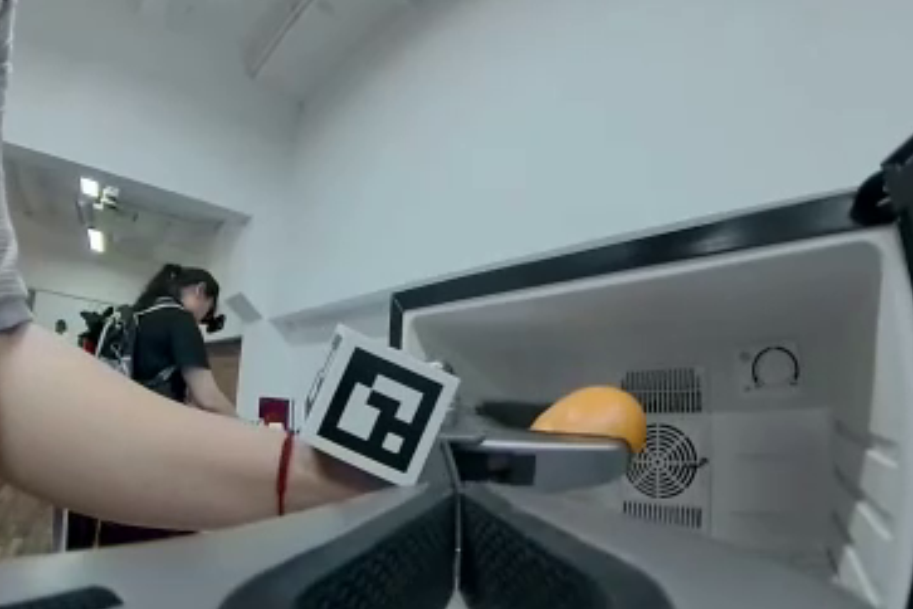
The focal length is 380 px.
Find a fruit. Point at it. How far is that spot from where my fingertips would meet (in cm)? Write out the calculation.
Where the fingertips would meet: pixel (425, 481), depth ≈ 10.7 cm
Fruit: pixel (589, 416), depth ≈ 23.7 cm
Ahead = object depth - fingertip depth = 23.7 - 10.7 = 13.0 cm
Right of the fingertips ≈ 10.0 cm
Down from the fingertips ≈ 2.2 cm
Distance = sqrt(ahead^2 + right^2 + down^2) = sqrt(13.0^2 + 10.0^2 + 2.2^2) = 16.5 cm
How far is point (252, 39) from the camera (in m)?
2.086
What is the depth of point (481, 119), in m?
1.275
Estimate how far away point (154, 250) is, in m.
3.604
